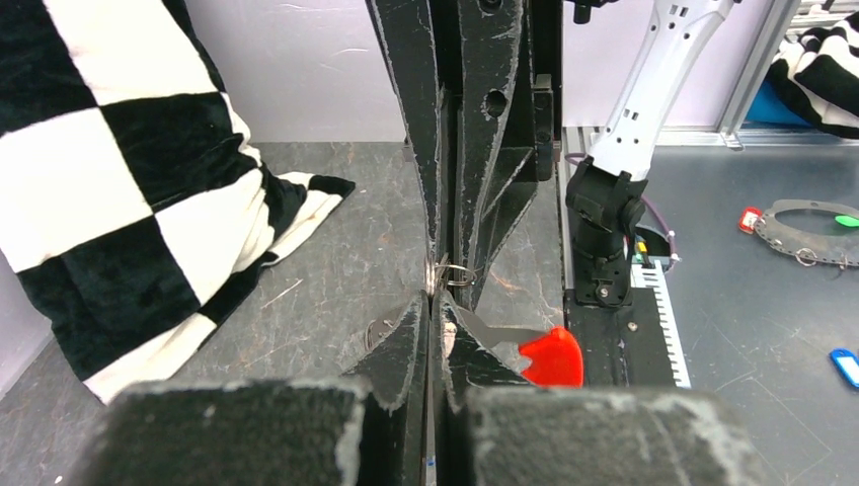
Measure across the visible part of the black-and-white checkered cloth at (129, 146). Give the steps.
True size ≈ 34.0 cm
Edge pixels: (8, 259), (215, 68)
Size in the image = √((215 − 8)² + (259 − 68)²) = 282 px
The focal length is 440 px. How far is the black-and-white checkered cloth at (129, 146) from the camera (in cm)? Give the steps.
Depth = focal length × true size ÷ size in the image = 440 × 34.0 ÷ 282 = 53.0 cm
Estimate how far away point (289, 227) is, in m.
0.70
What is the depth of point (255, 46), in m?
0.78
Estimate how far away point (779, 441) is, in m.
0.43
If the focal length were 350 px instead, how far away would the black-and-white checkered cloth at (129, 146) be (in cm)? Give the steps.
Depth = focal length × true size ÷ size in the image = 350 × 34.0 ÷ 282 = 42.2 cm
